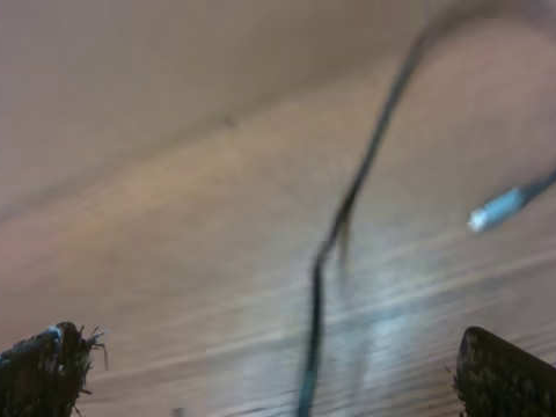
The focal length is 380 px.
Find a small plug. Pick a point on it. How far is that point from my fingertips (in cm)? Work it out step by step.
Where the fingertips would meet: at (276, 344), depth ≈ 9.5 cm
Small plug: at (500, 209), depth ≈ 20.9 cm
Forward = object depth − fingertip depth = 20.9 − 9.5 = 11.4 cm
Right of the fingertips ≈ 12.5 cm
Down from the fingertips ≈ -3.4 cm
Distance = √(forward² + right² + down²) = √(11.4² + 12.5² + (-3.4)²) = 17.3 cm
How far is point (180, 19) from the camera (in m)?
0.21
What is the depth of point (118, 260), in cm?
27.9
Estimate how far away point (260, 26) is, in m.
0.23
